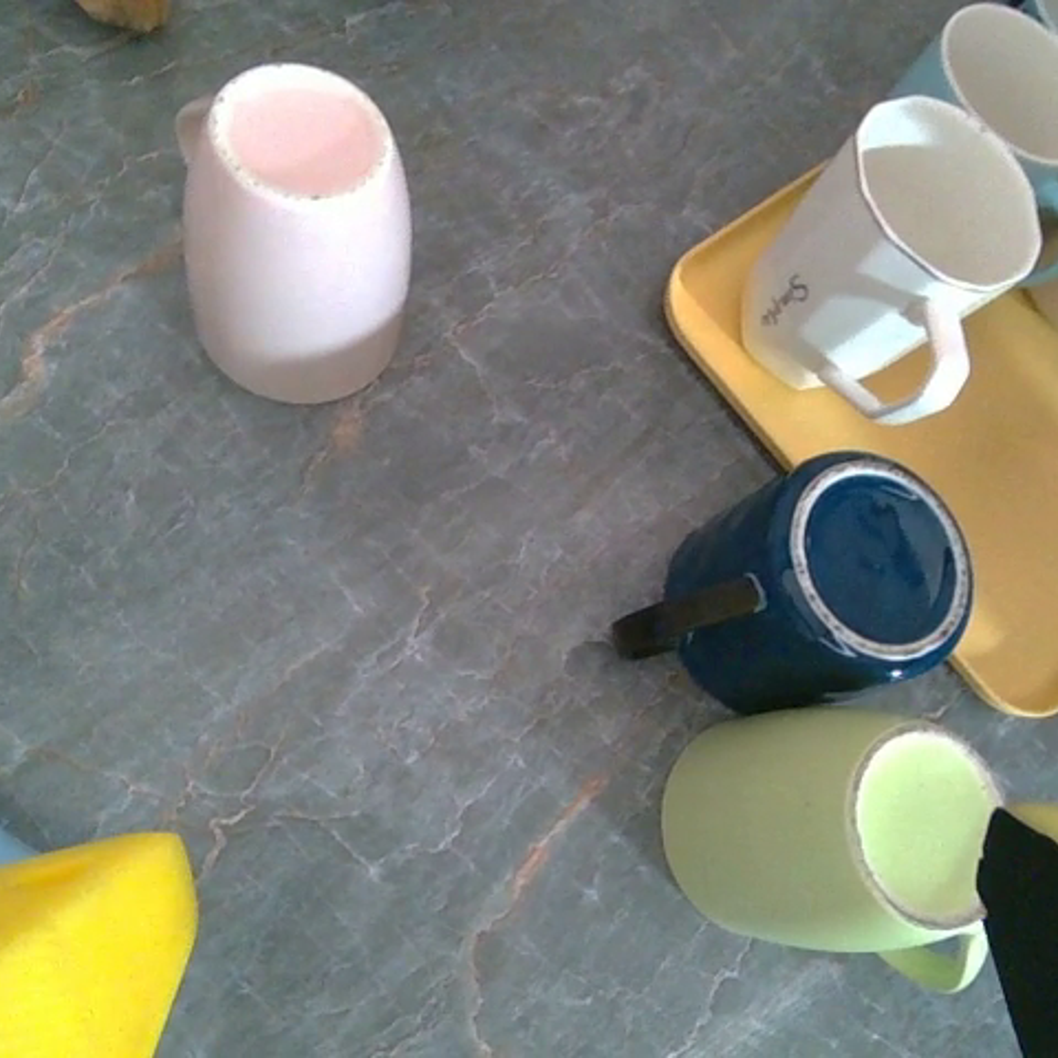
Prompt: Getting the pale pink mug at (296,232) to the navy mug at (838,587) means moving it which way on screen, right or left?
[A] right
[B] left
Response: A

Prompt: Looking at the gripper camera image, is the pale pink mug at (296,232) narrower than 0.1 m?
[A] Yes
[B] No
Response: A

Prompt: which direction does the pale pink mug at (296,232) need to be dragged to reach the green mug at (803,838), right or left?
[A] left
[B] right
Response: B

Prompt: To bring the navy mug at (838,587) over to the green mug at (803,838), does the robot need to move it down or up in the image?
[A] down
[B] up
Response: A

